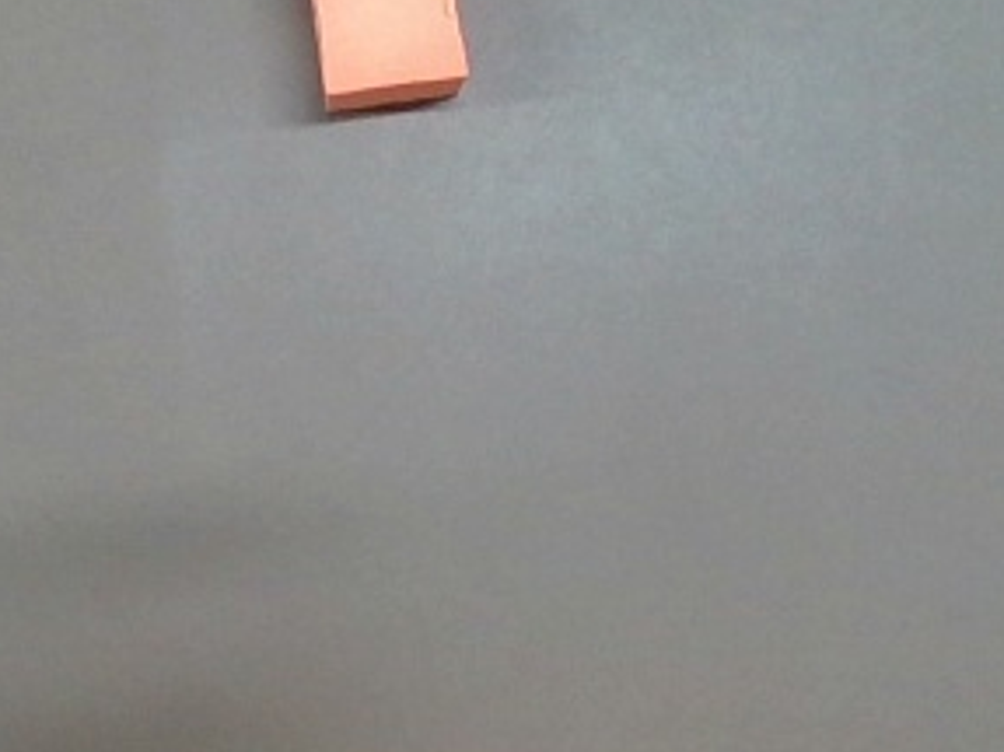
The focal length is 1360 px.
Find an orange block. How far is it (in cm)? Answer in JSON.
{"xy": [390, 12], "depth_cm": 55.2}
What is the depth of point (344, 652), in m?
0.657
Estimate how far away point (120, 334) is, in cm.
62.7
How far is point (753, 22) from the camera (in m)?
0.601
